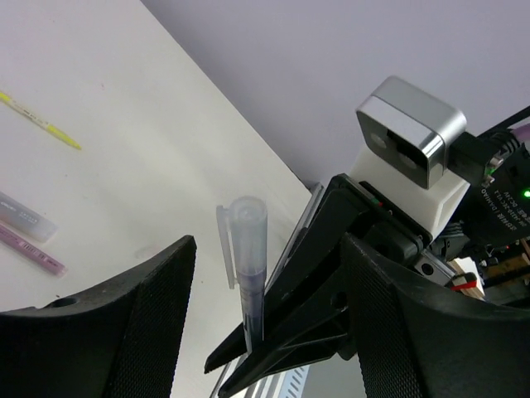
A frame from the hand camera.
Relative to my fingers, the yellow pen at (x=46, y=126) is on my left.
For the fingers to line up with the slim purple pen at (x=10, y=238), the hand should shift 25.7 cm to the left.
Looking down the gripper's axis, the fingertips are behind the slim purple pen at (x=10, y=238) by 9.5 cm.
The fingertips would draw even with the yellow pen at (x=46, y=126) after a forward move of 26.0 cm.
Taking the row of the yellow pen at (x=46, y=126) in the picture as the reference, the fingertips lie below it.
